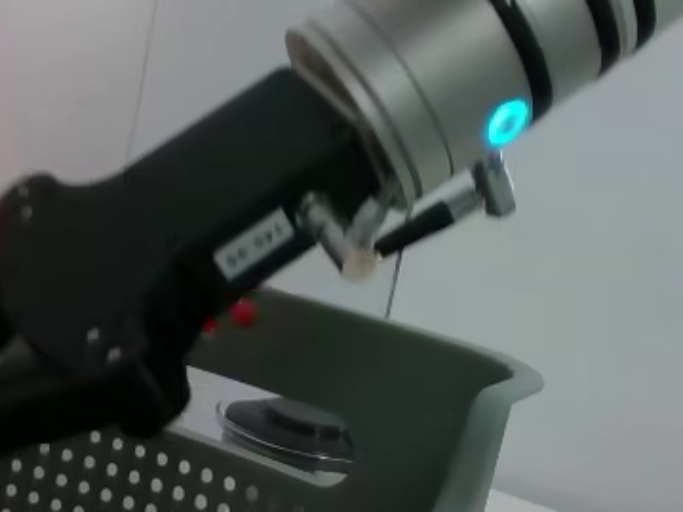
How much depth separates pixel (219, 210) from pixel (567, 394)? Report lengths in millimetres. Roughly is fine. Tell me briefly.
Just about 601 millimeters.
